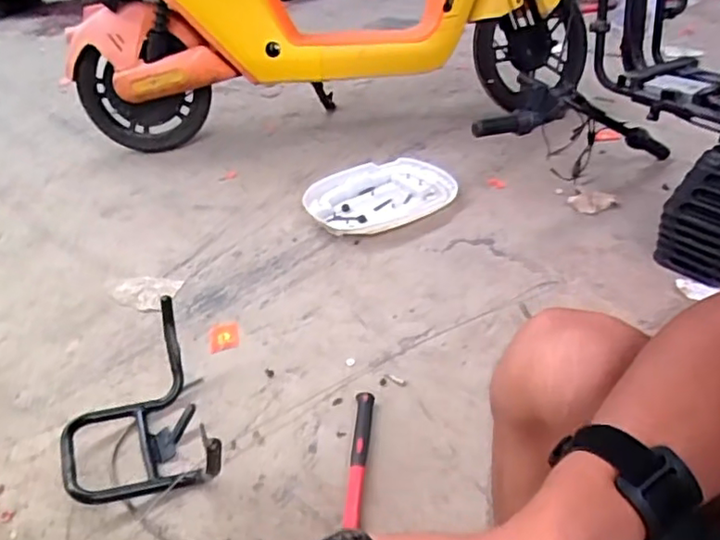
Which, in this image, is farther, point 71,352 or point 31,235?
point 31,235

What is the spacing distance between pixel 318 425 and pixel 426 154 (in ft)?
3.033

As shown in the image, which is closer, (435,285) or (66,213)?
(435,285)

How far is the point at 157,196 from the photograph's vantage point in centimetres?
155.1

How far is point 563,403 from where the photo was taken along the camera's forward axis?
15.27 inches

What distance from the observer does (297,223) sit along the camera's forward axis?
142.1 centimetres

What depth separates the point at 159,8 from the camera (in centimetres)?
157.2

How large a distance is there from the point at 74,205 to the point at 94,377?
680 millimetres

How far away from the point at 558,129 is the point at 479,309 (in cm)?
72.0

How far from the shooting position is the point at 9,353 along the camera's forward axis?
1132 millimetres

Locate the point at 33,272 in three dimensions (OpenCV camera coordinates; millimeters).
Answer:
(-704, 6, 1314)

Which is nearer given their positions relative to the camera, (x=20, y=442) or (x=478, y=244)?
(x=20, y=442)

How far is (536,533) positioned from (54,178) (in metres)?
1.729

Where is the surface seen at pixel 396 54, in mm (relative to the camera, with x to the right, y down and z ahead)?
(96, -575, 1634)

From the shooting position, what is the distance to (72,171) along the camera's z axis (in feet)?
5.599

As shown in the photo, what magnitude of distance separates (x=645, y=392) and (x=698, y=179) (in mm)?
906

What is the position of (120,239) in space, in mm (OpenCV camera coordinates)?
(-555, -71, 1411)

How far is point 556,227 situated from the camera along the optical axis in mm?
1325

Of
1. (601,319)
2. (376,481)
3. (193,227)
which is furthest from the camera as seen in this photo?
(193,227)

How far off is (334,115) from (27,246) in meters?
0.978

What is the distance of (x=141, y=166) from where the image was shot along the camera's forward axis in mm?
1724

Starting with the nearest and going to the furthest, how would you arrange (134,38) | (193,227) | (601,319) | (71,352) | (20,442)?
(601,319) → (20,442) → (71,352) → (193,227) → (134,38)

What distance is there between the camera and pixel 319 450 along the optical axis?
2.944 feet
